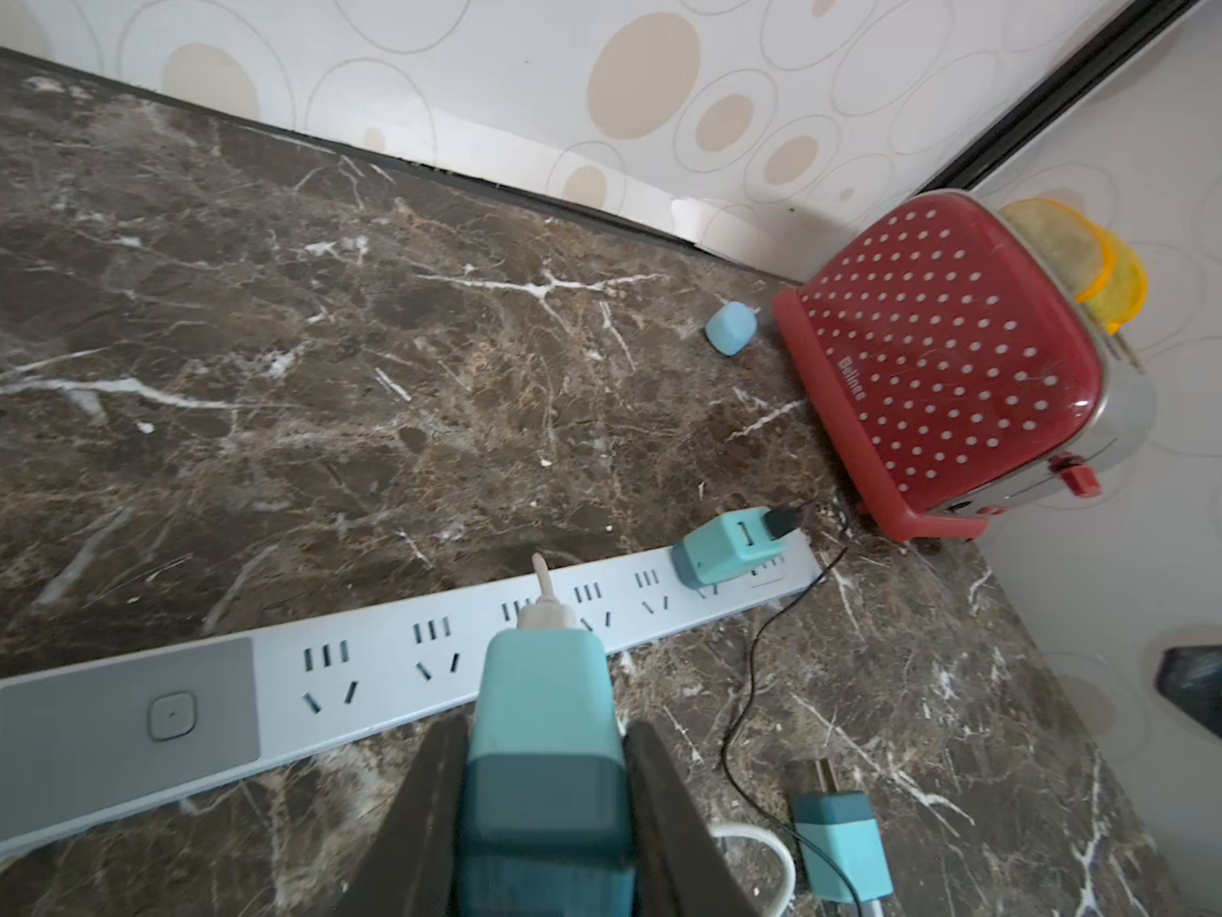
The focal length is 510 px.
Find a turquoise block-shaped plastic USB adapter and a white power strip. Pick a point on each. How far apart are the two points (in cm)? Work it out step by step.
Turquoise block-shaped plastic USB adapter: pixel (736, 539), depth ≈ 26.2 cm
White power strip: pixel (349, 673), depth ≈ 19.4 cm
Offset across the image ≈ 17.6 cm
Depth offset = 26.2 − 19.4 = 6.8 cm
Total distance = √(offset across the image² + depth offset²) = √(17.6² + 6.8²) = 18.9 cm
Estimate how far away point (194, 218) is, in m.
0.291
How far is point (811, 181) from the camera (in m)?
0.616
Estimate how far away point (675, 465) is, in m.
0.391
